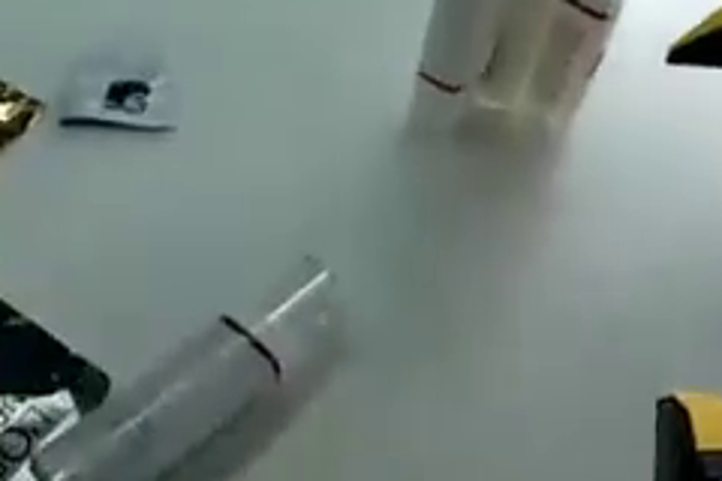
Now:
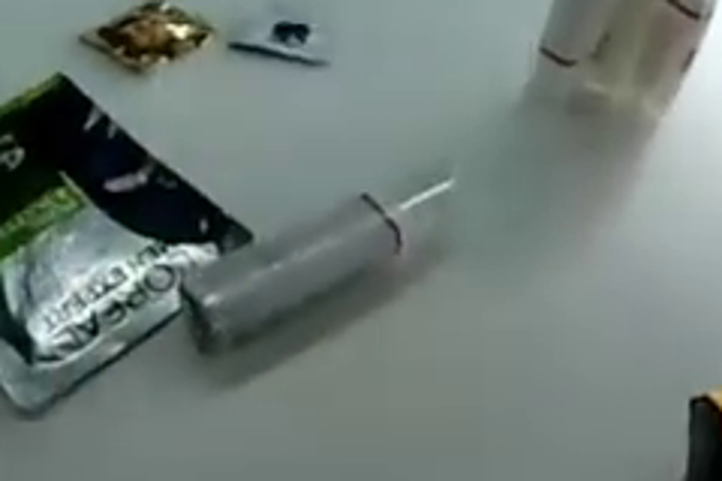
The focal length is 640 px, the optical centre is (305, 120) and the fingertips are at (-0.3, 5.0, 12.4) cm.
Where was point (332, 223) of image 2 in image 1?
[192, 358]
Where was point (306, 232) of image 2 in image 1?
[165, 374]
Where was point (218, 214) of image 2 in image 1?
[65, 355]
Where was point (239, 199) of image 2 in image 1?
[85, 335]
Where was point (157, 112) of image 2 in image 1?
out of view
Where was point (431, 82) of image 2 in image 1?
[297, 133]
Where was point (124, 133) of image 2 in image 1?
out of view
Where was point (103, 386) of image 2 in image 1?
out of view
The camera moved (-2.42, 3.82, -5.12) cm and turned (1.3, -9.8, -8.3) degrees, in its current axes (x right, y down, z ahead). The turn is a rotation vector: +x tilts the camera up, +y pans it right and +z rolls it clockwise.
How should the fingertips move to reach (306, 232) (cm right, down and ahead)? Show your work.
Same point in image 1: (165, 374)
Lens distortion: too large to triangulate
Depth by eye ≈ 23.9 cm
Right of the camera = (x − centre x) × depth ÷ focal length = (306 − 305) × 23.9 ÷ 640 = 0.0 cm
Down from the camera = (y − centre y) × depth ÷ focal length = (232 − 120) × 23.9 ÷ 640 = 4.2 cm
Offset = (right, down, depth) − fingertips = (0.0, 4.2, 23.9) − (-0.3, 5.0, 12.4) = (0.3, -0.8, 11.5) cm
Between the fingers? no
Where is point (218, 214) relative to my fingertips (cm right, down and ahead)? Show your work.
Same point in image 1: (65, 355)
Lens distortion: too large to triangulate
Depth by eye ≈ 27.1 cm
Right of the camera = (x − centre x) × depth ÷ focal length = (218 − 305) × 27.1 ÷ 640 = -3.7 cm
Down from the camera = (y − centre y) × depth ÷ focal length = (214 − 120) × 27.1 ÷ 640 = 4.0 cm
Offset = (right, down, depth) − fingertips = (-3.7, 4.0, 27.1) − (-0.3, 5.0, 12.4) = (-3.4, -1.0, 14.7) cm
Between the fingers? no
